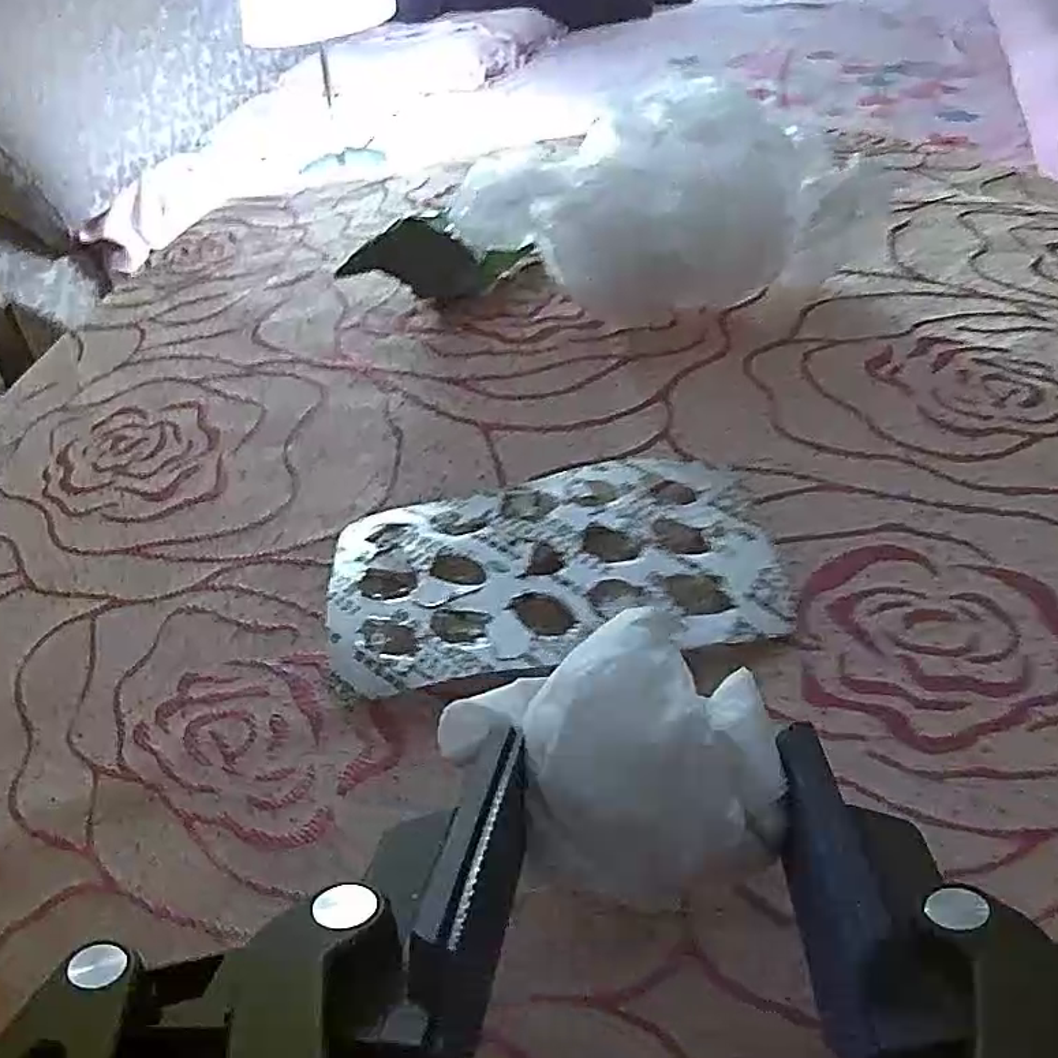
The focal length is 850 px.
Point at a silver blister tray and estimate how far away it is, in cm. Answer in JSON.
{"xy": [552, 574], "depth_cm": 17.1}
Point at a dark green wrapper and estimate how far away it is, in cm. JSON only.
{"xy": [422, 260], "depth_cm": 25.1}
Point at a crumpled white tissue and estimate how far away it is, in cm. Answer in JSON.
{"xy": [640, 765], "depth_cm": 10.6}
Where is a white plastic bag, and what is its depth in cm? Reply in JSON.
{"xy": [675, 198], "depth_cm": 20.9}
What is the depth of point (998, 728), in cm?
14.9
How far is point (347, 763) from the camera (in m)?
0.152
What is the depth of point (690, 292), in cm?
23.2
